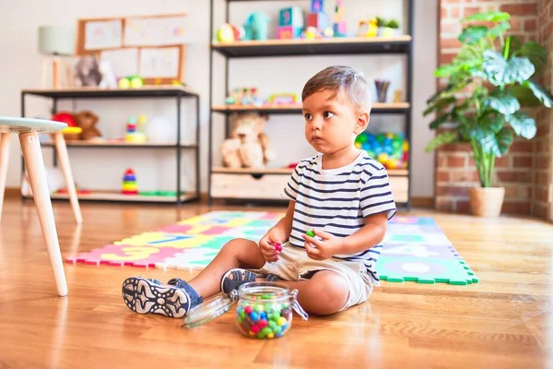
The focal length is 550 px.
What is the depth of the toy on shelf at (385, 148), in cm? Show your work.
Edge pixels: (355, 144), (408, 144)
Physical size ≈ 31.7 cm
Apparent size = 408 - 355 = 53 px
Depth = focal length · physical size / apparent size = 550 · 31.7 / 53 = 329.0 cm
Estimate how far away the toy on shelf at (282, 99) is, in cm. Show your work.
Edge pixels: (267, 98), (297, 98)
Physical size ≈ 19.0 cm
Apparent size = 297 - 267 = 30 px
Depth = focal length · physical size / apparent size = 550 · 19.0 / 30 = 348.3 cm
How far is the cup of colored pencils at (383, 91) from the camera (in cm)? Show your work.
Edge pixels: (382, 79), (382, 102)
Physical size ≈ 13.6 cm
Apparent size = 102 - 79 = 23 px
Depth = focal length · physical size / apparent size = 550 · 13.6 / 23 = 325.2 cm
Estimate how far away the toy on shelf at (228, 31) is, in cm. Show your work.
Edge pixels: (215, 33), (245, 33)
Physical size ≈ 18.4 cm
Apparent size = 245 - 215 = 30 px
Depth = focal length · physical size / apparent size = 550 · 18.4 / 30 = 337.3 cm
